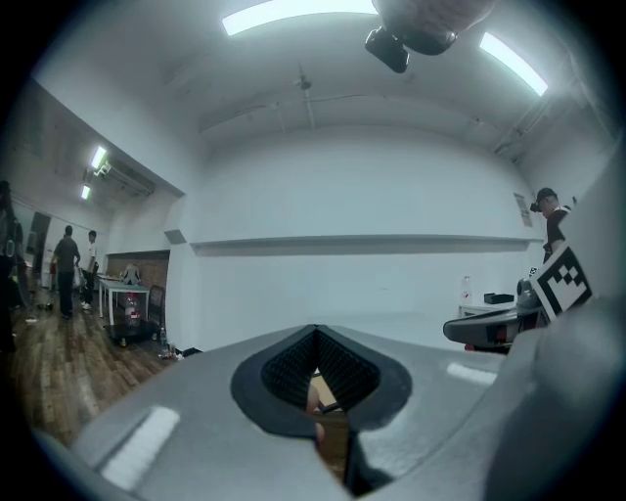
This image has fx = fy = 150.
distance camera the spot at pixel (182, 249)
approx. 4.8ft
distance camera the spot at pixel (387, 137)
approx. 4.6ft
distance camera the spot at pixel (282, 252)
approx. 4.8ft
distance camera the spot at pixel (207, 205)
approx. 5.2ft
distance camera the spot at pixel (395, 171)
approx. 4.3ft
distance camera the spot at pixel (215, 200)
approx. 5.2ft
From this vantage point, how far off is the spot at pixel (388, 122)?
approx. 4.6ft
